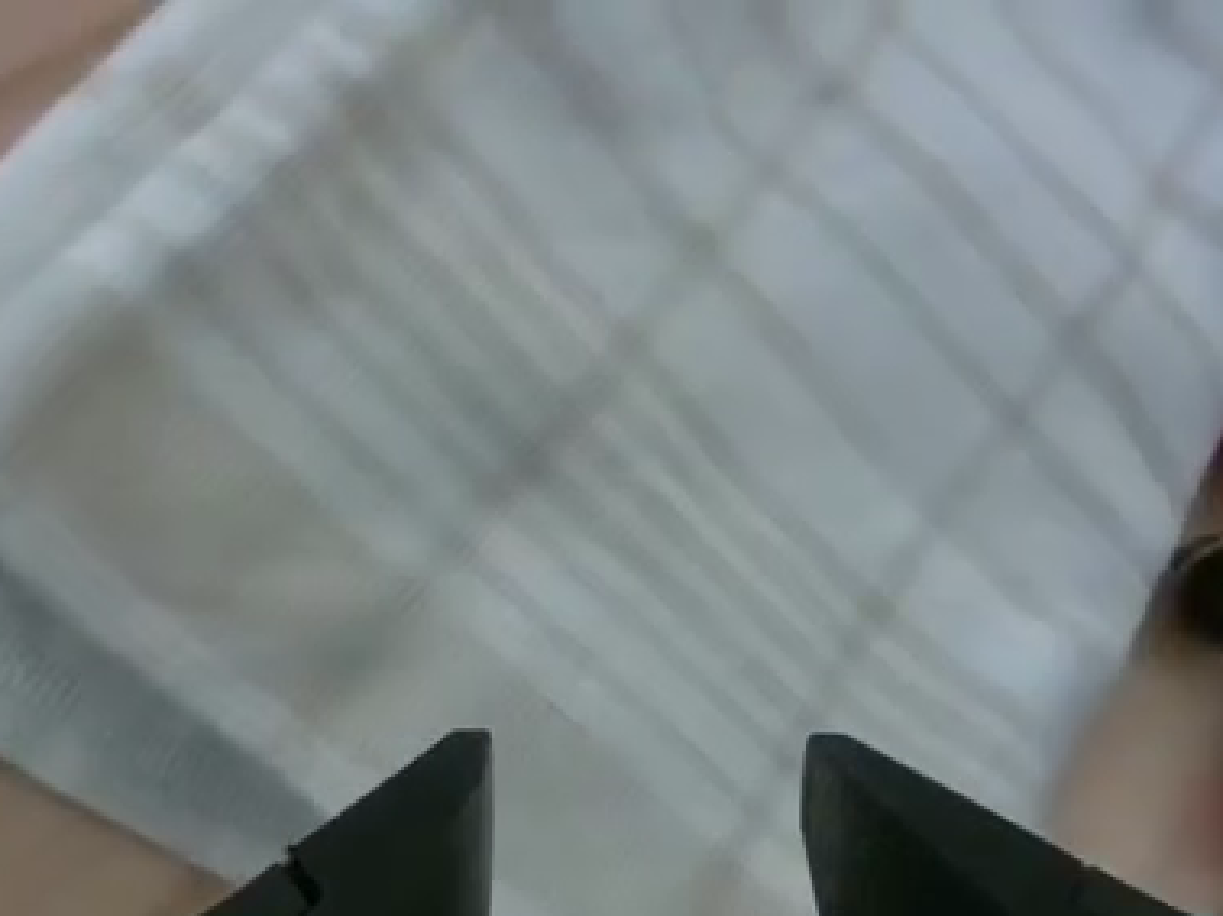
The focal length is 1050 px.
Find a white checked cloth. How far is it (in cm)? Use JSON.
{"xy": [580, 373], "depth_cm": 15.4}
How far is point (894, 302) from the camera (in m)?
0.17
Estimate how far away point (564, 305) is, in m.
0.15
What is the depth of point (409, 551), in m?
0.14
